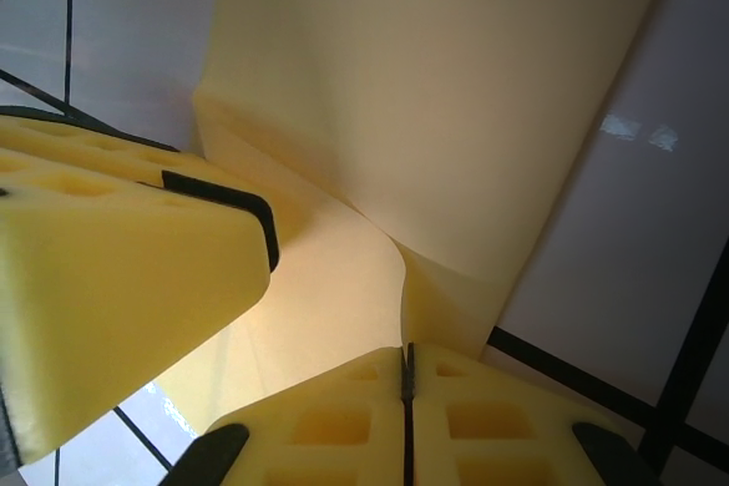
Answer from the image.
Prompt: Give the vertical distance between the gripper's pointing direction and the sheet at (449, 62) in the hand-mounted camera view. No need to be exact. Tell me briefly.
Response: Around 5 cm up, I think.

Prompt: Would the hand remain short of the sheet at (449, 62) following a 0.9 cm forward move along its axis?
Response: Yep.

